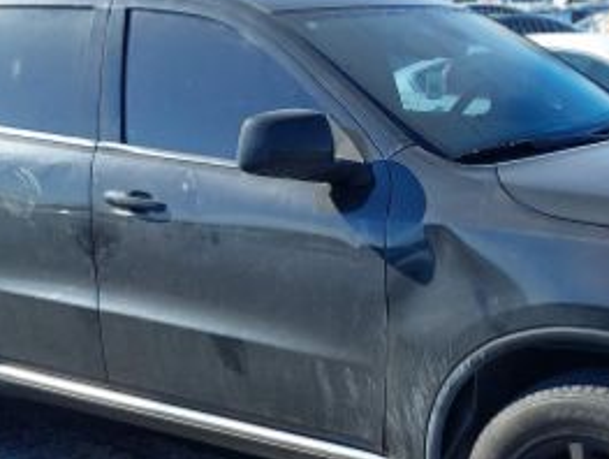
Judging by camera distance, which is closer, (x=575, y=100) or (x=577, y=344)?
(x=577, y=344)

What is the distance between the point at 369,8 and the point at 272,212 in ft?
3.24

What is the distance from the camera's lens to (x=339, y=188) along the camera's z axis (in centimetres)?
344

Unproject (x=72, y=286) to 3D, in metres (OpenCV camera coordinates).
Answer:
(-0.79, 0.20, 4.11)

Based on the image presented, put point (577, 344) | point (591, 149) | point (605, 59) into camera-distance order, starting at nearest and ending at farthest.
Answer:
point (577, 344), point (591, 149), point (605, 59)

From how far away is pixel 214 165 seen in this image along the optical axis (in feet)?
12.3

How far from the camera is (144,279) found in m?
3.90

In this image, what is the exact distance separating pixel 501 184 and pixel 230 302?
96 centimetres

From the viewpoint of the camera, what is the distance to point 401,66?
3.83 m

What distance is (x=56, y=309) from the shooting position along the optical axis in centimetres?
417

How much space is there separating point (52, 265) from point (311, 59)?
1206mm

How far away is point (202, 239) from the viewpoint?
12.3ft

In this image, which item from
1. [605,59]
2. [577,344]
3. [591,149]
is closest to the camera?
[577,344]

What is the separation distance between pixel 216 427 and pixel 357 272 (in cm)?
82

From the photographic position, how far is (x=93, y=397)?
4.19m

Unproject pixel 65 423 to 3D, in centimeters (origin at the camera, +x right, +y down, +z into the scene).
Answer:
(-103, 84, 514)

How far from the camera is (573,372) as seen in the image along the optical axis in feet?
10.4

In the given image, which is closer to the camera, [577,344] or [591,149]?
[577,344]

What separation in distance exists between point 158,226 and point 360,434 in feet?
3.11

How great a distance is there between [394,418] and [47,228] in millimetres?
1453

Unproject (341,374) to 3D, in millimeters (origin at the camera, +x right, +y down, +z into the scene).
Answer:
(110, 430, 3493)

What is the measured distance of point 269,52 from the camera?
3.74m

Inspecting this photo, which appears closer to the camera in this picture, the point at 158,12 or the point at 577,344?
the point at 577,344
